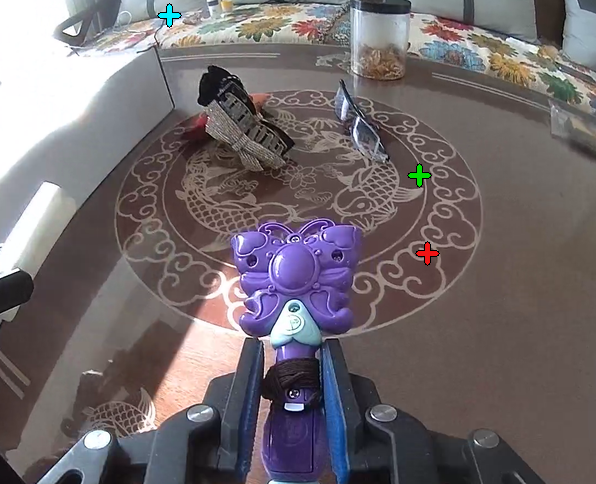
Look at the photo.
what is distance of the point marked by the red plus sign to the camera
24.7 centimeters

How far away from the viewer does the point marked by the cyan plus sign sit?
116.6 centimeters

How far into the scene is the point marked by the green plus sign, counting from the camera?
30.1 centimeters

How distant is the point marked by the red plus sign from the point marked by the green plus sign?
9.0 centimeters

